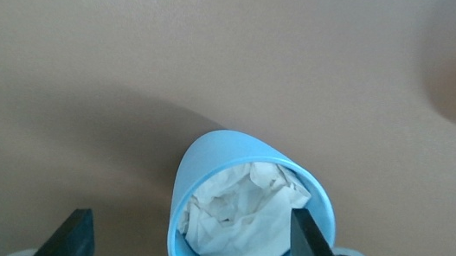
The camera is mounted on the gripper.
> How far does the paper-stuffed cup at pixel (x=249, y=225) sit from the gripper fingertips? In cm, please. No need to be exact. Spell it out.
four centimetres
